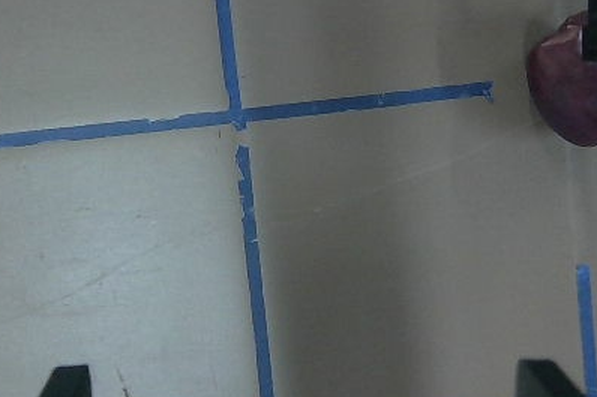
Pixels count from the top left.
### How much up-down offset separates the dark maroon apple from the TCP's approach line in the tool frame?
up: 1.6 inches

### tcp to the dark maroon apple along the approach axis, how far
11.4 inches

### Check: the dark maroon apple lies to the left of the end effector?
no

